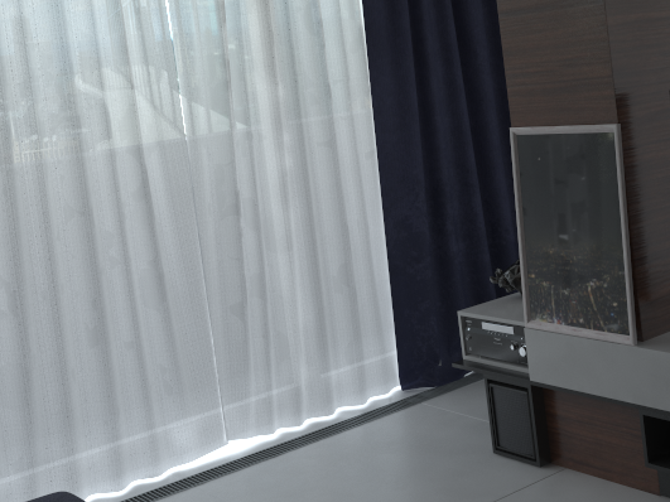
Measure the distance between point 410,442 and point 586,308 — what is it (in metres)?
1.11

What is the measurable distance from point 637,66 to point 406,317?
199 cm

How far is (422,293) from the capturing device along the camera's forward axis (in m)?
5.13

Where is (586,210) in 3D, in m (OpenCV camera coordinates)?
(0.82, -0.13, 3.60)

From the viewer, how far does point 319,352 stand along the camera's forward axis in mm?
4876

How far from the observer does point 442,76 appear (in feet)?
16.9

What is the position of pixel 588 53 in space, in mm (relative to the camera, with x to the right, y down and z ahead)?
(809, -625, 3467)

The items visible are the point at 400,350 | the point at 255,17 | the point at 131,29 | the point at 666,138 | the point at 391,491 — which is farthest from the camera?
the point at 400,350

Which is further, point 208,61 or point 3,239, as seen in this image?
point 208,61

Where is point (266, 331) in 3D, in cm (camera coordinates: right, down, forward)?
(-28, 32, 472)

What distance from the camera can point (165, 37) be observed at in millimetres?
4375

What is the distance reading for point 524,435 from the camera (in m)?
4.05

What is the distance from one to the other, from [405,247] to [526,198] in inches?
51.8

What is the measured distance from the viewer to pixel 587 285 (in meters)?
3.65

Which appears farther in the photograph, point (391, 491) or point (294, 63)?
point (294, 63)

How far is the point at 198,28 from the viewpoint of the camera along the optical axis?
14.8 ft

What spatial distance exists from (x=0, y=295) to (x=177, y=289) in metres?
0.68

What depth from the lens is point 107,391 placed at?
14.3 feet

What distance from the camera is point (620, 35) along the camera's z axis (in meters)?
3.41

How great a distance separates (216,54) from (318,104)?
20.9 inches

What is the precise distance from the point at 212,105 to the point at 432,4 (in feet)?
4.01

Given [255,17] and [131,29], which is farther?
[255,17]

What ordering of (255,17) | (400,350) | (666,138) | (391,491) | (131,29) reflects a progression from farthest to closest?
1. (400,350)
2. (255,17)
3. (131,29)
4. (391,491)
5. (666,138)
